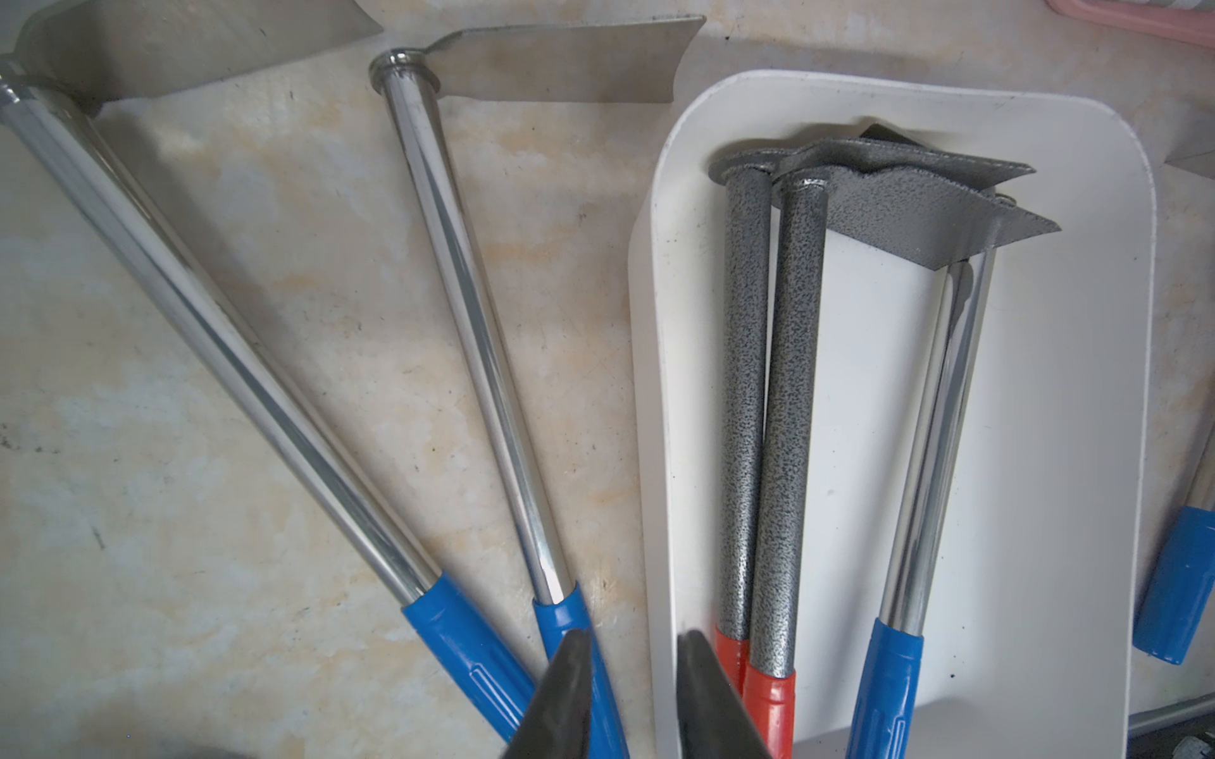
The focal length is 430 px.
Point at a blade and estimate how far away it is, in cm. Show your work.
Pixel: (579, 61)
Endpoints: (434, 72), (680, 59)
Span in the image = √((680 − 434)² + (72 − 59)²) = 246 px
True span ≈ 11.0 cm
Distance from the camera = focal length × true span / span in the image = 430 × 11.0 / 246 = 19.2 cm
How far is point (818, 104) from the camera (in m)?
0.175
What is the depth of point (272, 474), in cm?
20.1
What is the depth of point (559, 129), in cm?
21.7
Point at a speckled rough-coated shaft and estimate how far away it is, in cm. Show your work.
Pixel: (803, 188)
Endpoints: (774, 677), (802, 170)
Span in the image = √((802 − 774)² + (677 − 170)²) = 508 px
True span ≈ 23.3 cm
Distance from the camera = focal length × true span / span in the image = 430 × 23.3 / 508 = 19.7 cm
